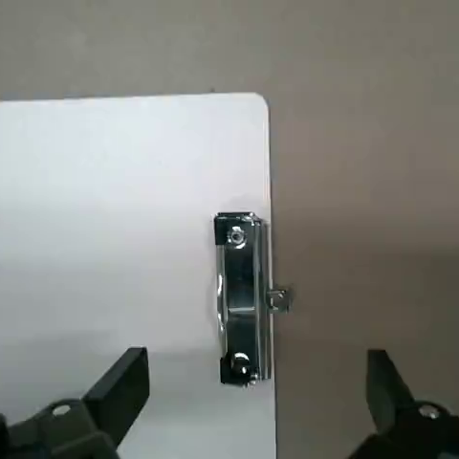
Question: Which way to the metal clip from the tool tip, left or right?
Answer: left

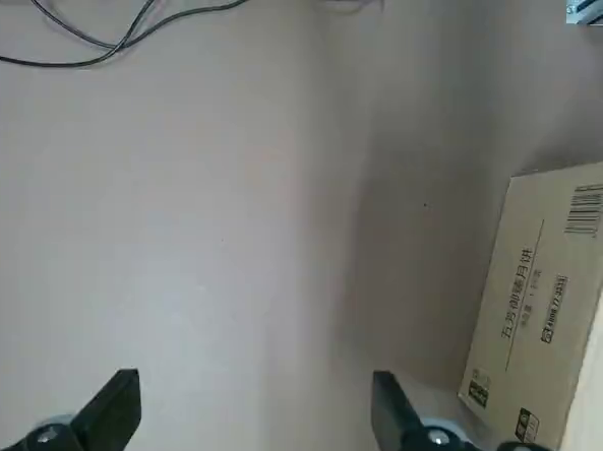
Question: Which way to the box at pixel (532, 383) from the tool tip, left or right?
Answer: right

